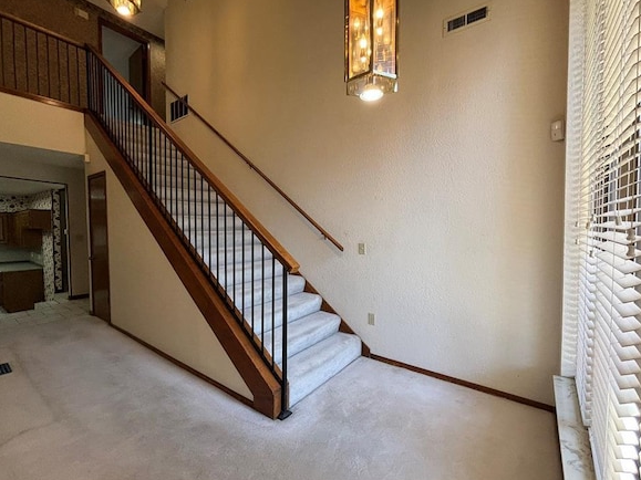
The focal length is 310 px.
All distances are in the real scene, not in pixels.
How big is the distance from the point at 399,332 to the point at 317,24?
10.6 feet

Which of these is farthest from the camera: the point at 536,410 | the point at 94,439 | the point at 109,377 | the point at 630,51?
the point at 109,377

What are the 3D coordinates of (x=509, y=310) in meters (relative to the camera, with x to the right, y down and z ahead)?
(1.41, 0.52, 2.35)

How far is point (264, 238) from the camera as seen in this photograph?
2.16 m

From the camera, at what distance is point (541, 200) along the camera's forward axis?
7.16 feet

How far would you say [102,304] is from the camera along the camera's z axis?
409 cm

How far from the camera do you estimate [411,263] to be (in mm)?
2760

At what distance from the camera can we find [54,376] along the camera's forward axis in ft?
8.68

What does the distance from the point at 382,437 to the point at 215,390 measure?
1.31 metres

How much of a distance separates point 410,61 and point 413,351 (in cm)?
253

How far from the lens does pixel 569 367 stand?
83.0 inches

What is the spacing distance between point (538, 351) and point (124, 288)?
13.2 ft

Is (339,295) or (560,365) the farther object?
(339,295)

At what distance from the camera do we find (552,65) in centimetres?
209

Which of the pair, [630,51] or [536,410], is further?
[536,410]

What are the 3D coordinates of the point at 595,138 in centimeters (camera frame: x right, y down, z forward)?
(135, -50, 154)

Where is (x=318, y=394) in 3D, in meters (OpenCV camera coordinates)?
(-0.02, 1.21, 2.45)

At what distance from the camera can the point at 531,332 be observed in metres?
2.28

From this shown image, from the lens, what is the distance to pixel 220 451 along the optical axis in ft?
6.00

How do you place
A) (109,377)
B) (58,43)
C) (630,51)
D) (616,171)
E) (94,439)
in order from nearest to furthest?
(630,51)
(616,171)
(94,439)
(109,377)
(58,43)

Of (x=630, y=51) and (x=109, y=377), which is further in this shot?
(x=109, y=377)

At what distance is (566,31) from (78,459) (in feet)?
12.9

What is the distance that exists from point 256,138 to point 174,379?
2775mm
